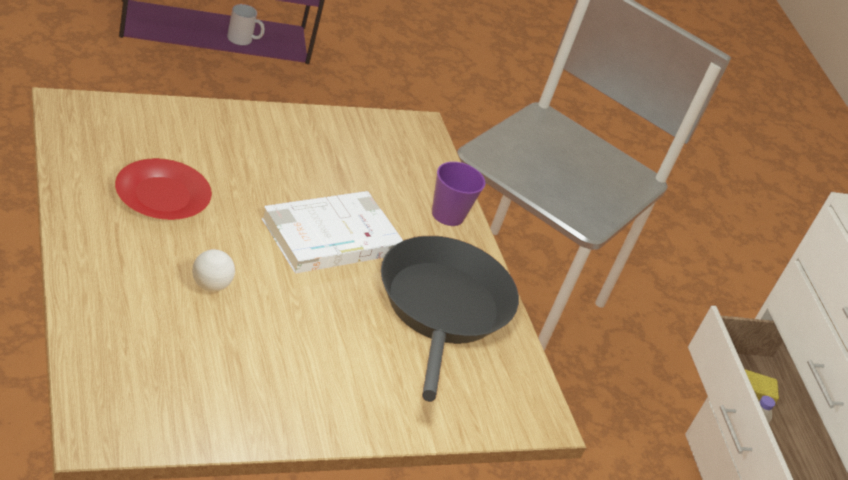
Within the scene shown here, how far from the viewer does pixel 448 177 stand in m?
2.262

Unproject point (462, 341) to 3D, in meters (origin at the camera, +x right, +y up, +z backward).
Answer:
(0.063, -0.165, -2.011)

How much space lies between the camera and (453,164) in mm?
2249

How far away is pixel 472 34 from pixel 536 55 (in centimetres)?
24.5

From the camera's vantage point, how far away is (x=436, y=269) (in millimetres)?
2144

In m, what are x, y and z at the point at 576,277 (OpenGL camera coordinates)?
(0.373, -0.092, -3.023)

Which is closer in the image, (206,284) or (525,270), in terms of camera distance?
(206,284)

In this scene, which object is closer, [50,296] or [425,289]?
[50,296]

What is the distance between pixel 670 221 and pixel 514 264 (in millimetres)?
651

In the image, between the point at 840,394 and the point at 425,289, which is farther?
the point at 840,394

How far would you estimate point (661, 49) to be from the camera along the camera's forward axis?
3072 mm

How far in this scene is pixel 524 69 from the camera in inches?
172.86

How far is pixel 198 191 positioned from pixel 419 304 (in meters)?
0.430

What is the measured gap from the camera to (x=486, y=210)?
370.5cm

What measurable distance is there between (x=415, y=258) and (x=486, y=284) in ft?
0.430

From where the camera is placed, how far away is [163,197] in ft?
6.886

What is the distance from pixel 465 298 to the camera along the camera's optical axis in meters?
2.106
